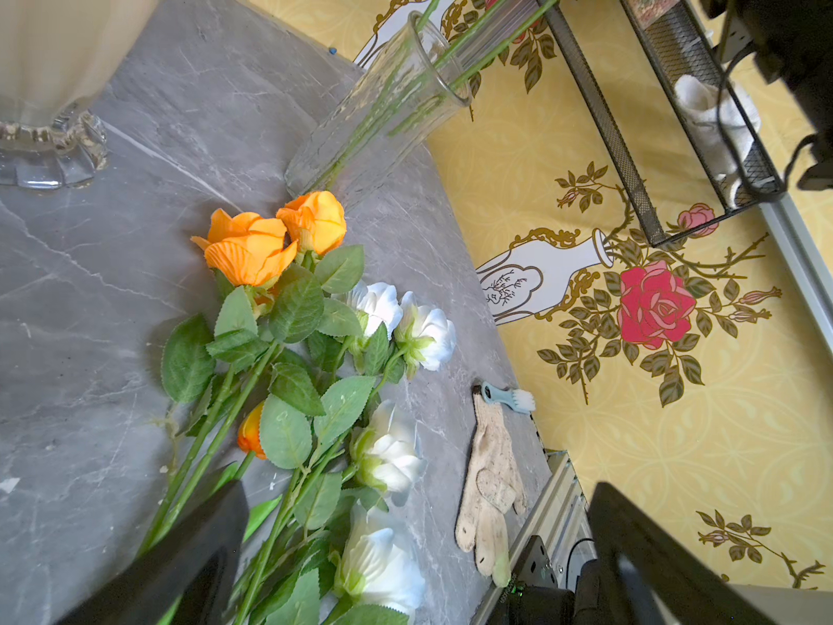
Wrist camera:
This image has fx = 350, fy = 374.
Prompt: Relative to the gripper, is the leaf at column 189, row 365 positioned on the left or the right in this image?
[A] right [B] left
Response: B

Prompt: Is the gripper horizontally offset to the right of the white rose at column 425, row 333?
[A] No [B] Yes
Response: A

Prompt: The cream-white bloom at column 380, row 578 is the destination. Which way should the leaf be pushed: left or right?
[A] left [B] right
Response: B

